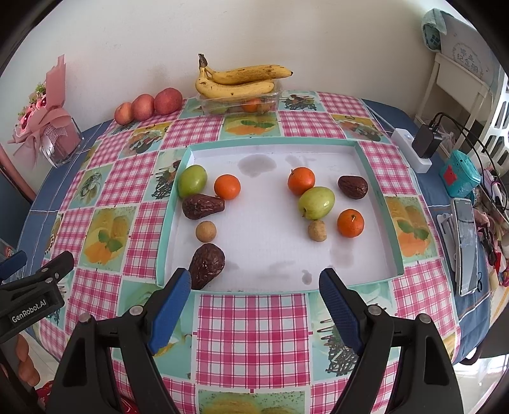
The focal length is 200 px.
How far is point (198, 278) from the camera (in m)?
0.197
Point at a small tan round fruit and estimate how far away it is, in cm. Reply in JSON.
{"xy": [206, 231], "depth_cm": 22.6}
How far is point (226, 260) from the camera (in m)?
0.230
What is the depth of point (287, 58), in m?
0.380
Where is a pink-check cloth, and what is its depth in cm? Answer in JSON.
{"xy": [254, 334], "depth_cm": 18.5}
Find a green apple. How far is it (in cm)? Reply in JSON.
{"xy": [191, 181], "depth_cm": 25.7}
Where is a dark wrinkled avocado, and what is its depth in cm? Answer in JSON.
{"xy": [202, 206], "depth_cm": 24.3}
